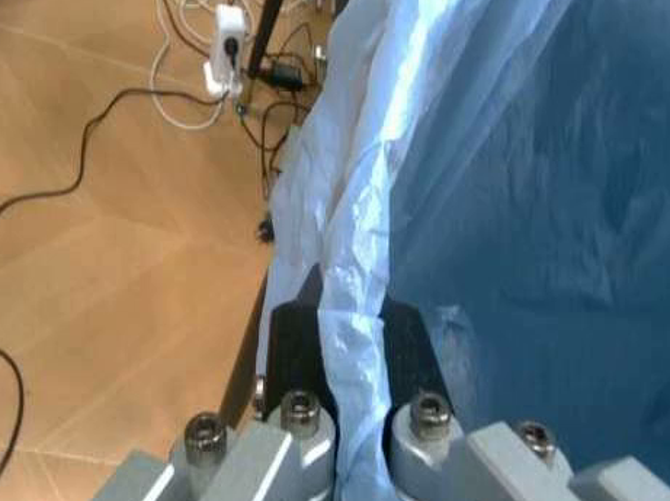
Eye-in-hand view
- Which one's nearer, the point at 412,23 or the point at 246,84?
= point at 412,23
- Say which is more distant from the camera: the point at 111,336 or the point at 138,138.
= point at 138,138
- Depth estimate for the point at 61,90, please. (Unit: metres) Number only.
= 1.089
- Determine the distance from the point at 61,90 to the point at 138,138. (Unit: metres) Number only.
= 0.203
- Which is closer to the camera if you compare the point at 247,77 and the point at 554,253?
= point at 554,253
